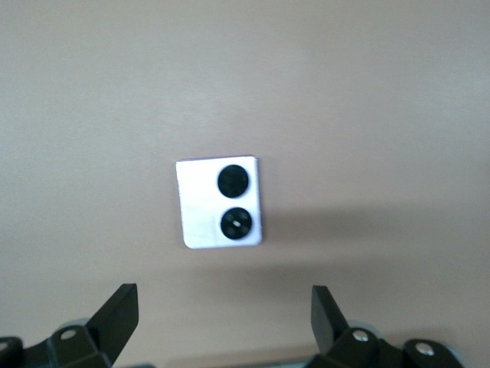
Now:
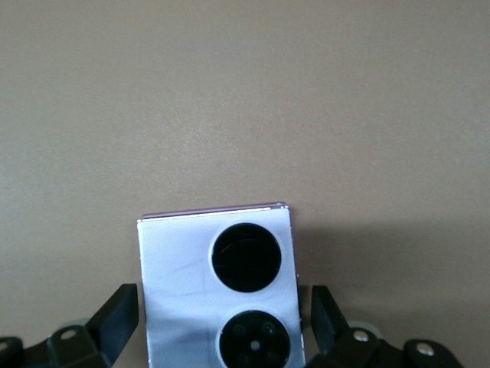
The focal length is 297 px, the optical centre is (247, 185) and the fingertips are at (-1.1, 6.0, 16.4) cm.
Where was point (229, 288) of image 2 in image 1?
[225, 196]
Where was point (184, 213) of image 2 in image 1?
[201, 159]
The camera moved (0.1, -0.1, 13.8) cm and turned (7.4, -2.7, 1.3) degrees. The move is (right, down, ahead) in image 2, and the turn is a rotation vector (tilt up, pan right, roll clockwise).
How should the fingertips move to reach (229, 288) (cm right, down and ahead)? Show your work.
Same point in image 1: (225, 196)
Lens distortion: small
With the camera's turn undone = (225, 196) rotated by (-7.4, 2.7, -1.3) degrees = (240, 235)
Shift in y = 235 - 288 = -53 px
Pixels from centre = 235 - 185 = 50 px
Depth = (focal length × move down - pixels from centre × move ahead) / shift = (297 × (-0.1) - 50 × 13.8) / (-53) = (-29.7 - 690) / (-53) = -719.7 / (-53) = 13.6 cm
Right of the camera = (x - centre x) × depth / focal length = (229 - 247) × 13.6 / 297 = -0.8 cm
Down from the camera = (y - centre y) × depth / focal length = (288 - 185) × 13.6 / 297 = 4.7 cm
From the fingertips = (right, down, depth) - fingertips = (-0.8, 4.7, 13.6) - (-1.1, 6.0, 16.4) = (0.3, -1.3, -2.8) cm
If I closed now, would that point be between the fingertips? maybe
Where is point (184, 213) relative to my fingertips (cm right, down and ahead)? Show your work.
Same point in image 1: (201, 159)
Lens distortion: small
With the camera's turn undone = (201, 159) rotated by (-7.4, 2.7, -1.3) degrees = (215, 198)
Shift in x = 215 - 184 = 31 px
Pixels from centre = 215 - 247 = -32 px
Depth = (focal length × move right - pixels from centre × move ahead) / shift = (297 × 0.1 - (-32) × 13.8) / 31 = (29.7 - (-441.6)) / 31 = 471.3 / 31 = 15.2 cm
Right of the camera = (x - centre x) × depth / focal length = (184 - 247) × 15.2 / 297 = -3.2 cm
Down from the camera = (y - centre y) × depth / focal length = (213 - 185) × 15.2 / 297 = 1.4 cm
From the fingertips = (right, down, depth) - fingertips = (-3.2, 1.4, 15.2) - (-1.1, 6.0, 16.4) = (-2.1, -4.6, -1.2) cm
If I closed now, would that point be between the fingertips? no
